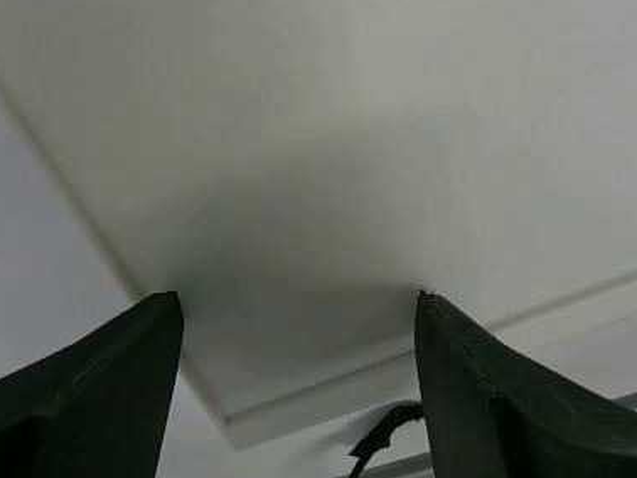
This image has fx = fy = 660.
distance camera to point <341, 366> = 16.7 cm.
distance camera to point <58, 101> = 14.0 cm.
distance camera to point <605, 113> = 14.5 cm.
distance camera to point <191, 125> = 14.3 cm.
